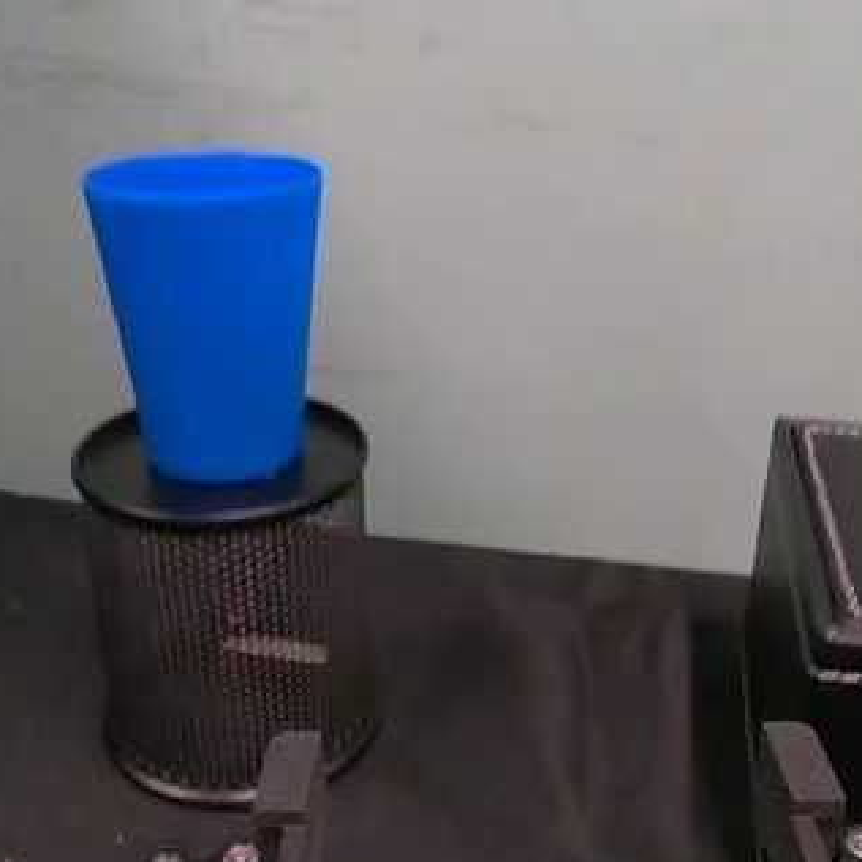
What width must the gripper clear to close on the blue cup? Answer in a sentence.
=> That'd be about 5.1 centimeters.
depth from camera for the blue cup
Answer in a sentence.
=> It's 26.2 centimeters away.
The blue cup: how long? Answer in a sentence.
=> It's 9.5 centimeters long.
